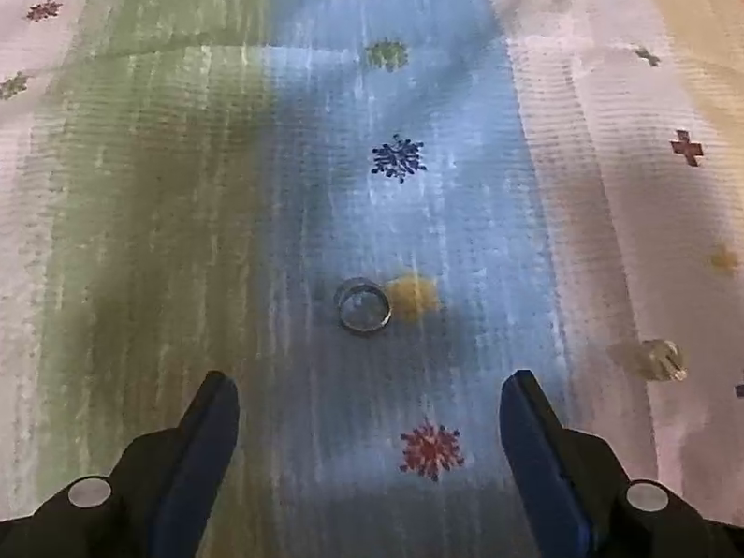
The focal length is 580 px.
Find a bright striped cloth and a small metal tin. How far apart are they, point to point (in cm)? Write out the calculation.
Bright striped cloth: pixel (589, 72), depth ≈ 25.7 cm
Small metal tin: pixel (365, 308), depth ≈ 20.9 cm
Offset in the image plane ≈ 15.2 cm
Depth offset = 25.7 − 20.9 = 4.8 cm
Straight-line distance = √(offset in the image plane² + depth offset²) = √(15.2² + 4.8²) = 15.9 cm
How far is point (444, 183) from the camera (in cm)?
23.1
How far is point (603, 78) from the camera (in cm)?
25.6
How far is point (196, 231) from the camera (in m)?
0.214
